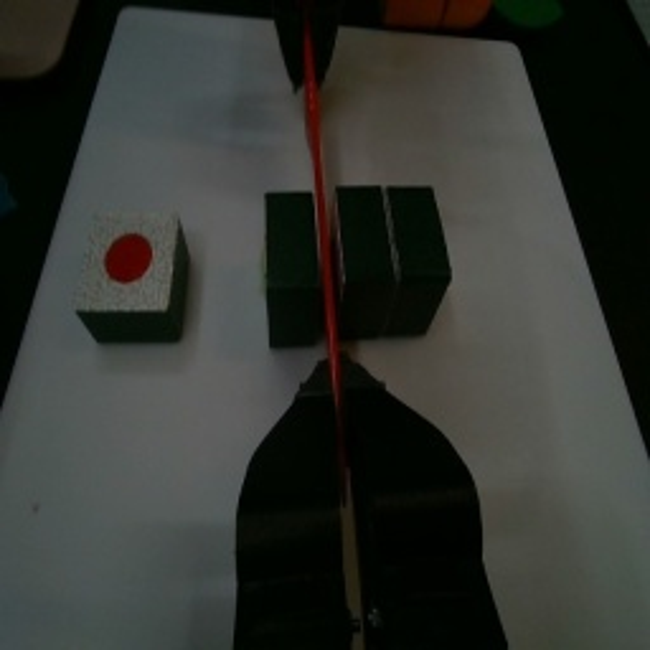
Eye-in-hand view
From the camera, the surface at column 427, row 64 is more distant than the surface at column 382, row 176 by 3.5 centimeters.
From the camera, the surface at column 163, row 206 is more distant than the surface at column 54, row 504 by 5.0 centimeters.
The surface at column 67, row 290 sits 17.8 centimeters from the camera.
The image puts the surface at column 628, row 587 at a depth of 15.6 centimeters.
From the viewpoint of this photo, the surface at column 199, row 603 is 14.2 centimeters away.
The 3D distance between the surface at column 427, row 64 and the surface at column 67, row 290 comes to 23.2 centimeters.
